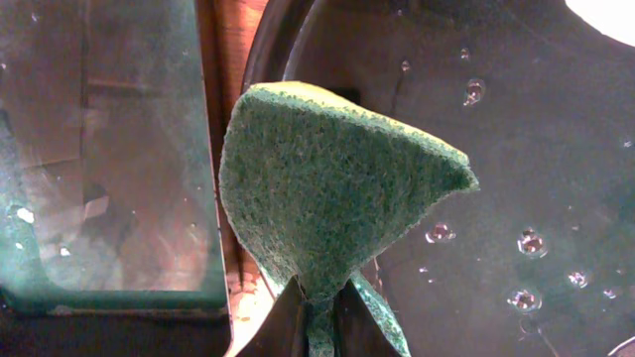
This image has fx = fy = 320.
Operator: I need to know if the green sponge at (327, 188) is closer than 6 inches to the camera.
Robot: yes
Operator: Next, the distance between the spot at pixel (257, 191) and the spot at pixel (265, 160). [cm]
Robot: About 1.0 centimetres apart.
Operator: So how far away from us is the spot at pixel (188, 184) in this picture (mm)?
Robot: About 204 millimetres from the camera.
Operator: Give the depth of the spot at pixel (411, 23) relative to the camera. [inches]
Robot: It's 6.9 inches away.
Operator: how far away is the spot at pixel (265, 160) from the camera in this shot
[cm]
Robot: Maybe 8.8 centimetres.
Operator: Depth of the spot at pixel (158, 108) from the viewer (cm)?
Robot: I'd estimate 19.4 centimetres.
